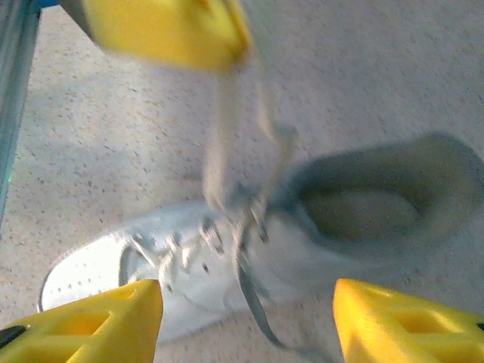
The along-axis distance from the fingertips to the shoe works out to 137 millimeters.
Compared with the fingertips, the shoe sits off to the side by 72 millimeters right.
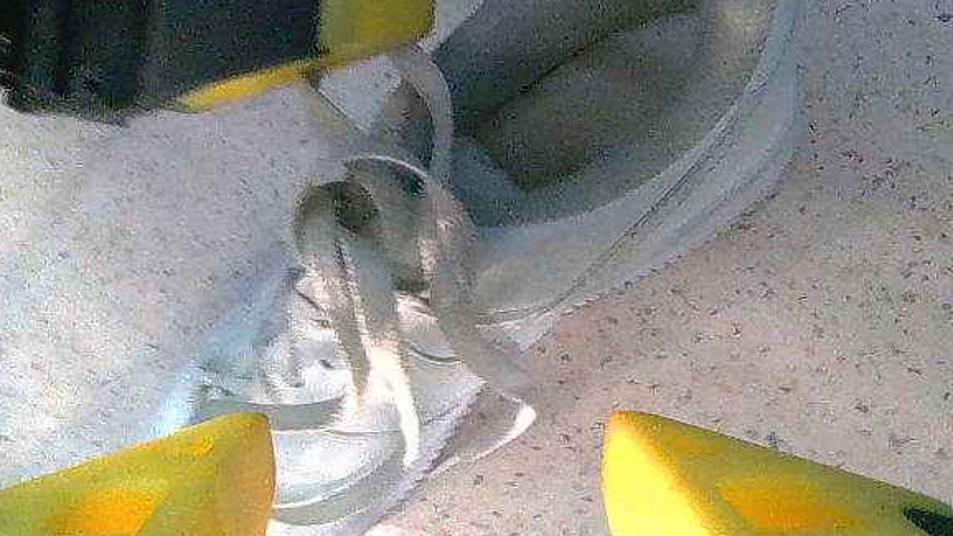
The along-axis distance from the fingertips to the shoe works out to 137 millimeters.
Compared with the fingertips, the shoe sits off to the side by 52 millimeters right.
